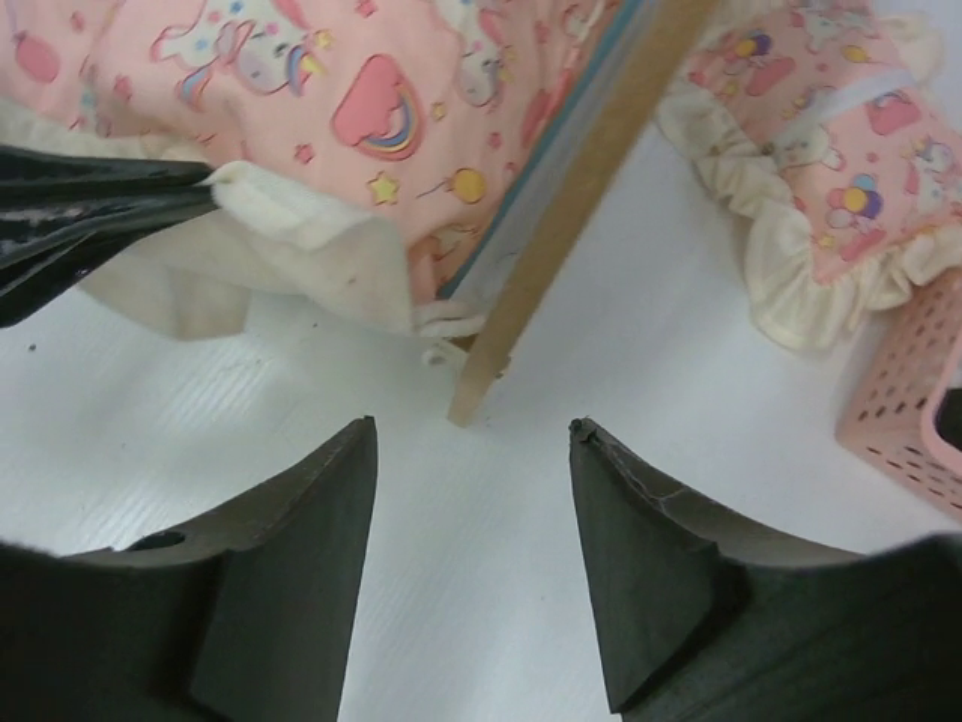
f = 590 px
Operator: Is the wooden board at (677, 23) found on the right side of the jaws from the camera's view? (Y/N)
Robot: Y
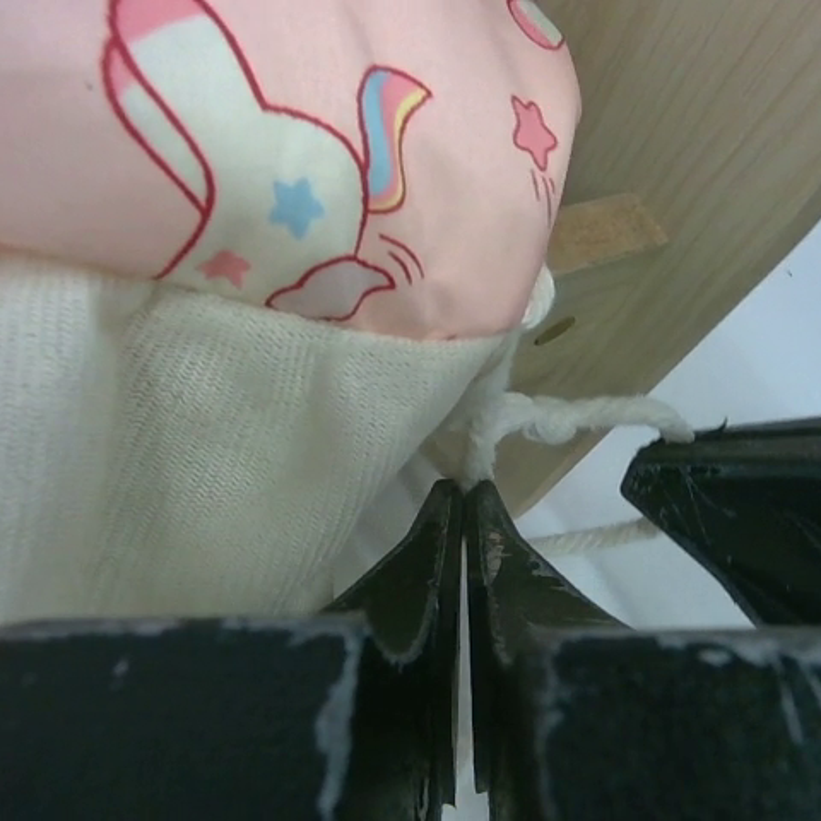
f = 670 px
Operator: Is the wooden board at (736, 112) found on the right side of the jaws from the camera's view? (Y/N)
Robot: Y
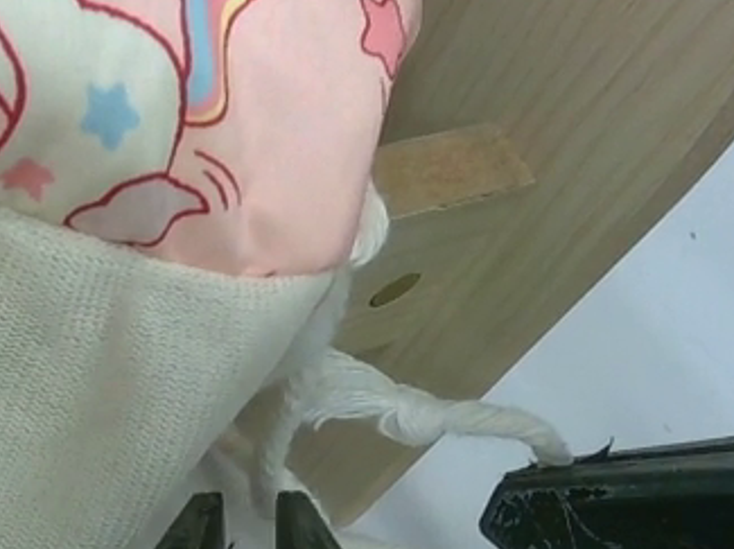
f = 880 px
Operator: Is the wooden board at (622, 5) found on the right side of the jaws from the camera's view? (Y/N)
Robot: Y
